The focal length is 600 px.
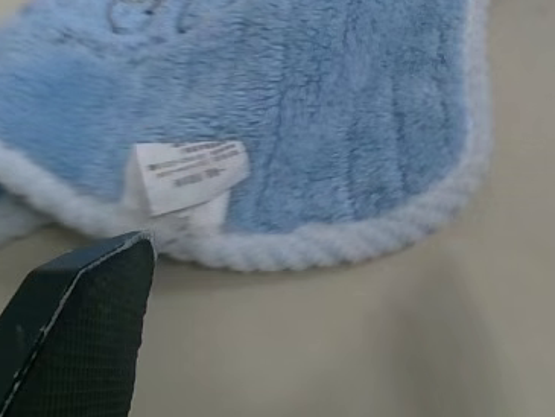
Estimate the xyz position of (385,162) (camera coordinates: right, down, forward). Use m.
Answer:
(0.026, -0.011, 0.142)

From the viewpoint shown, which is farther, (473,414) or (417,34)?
(417,34)

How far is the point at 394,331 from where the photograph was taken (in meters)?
0.127

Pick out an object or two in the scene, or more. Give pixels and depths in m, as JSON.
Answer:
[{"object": "white tag", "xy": [186, 174], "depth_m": 0.137}]

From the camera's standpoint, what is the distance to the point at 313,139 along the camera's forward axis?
0.146 m

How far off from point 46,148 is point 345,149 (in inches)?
2.70

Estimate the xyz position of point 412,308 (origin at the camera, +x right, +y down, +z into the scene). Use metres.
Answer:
(0.029, 0.022, 0.130)

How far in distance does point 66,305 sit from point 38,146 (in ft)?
0.253

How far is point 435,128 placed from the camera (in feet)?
0.478

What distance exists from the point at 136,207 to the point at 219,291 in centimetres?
2.6

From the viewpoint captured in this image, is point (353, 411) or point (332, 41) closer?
point (353, 411)

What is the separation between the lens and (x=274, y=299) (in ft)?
0.436

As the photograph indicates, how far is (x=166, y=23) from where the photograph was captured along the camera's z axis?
0.167 m

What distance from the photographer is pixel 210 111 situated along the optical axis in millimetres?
150

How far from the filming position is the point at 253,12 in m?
0.162

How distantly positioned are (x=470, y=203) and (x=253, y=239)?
52mm

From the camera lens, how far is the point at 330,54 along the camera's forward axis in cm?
15.8
